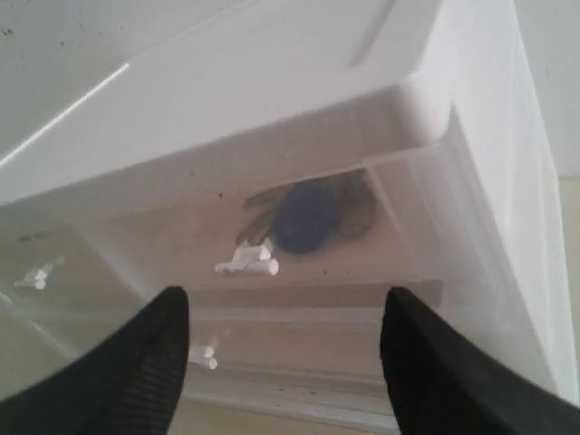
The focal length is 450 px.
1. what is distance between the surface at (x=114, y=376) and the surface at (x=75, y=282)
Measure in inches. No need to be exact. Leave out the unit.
9
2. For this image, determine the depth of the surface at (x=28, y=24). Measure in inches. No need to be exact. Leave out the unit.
19
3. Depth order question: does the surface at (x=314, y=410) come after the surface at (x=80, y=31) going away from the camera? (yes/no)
No.
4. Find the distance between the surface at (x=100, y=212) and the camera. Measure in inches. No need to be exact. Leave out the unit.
8
